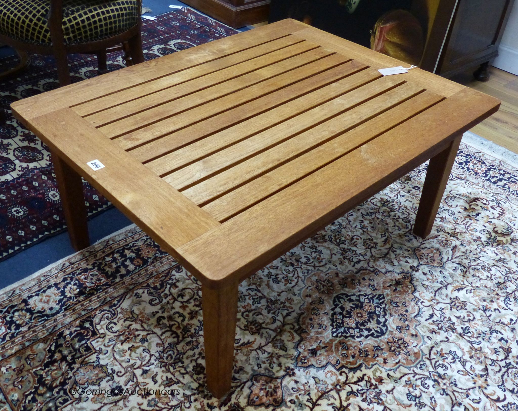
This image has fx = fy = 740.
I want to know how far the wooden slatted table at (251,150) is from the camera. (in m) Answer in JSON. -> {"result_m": 1.67}
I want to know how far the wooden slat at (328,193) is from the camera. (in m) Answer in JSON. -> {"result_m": 1.57}
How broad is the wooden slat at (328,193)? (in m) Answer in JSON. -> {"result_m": 0.10}
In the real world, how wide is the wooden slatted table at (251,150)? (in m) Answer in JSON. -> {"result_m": 1.03}
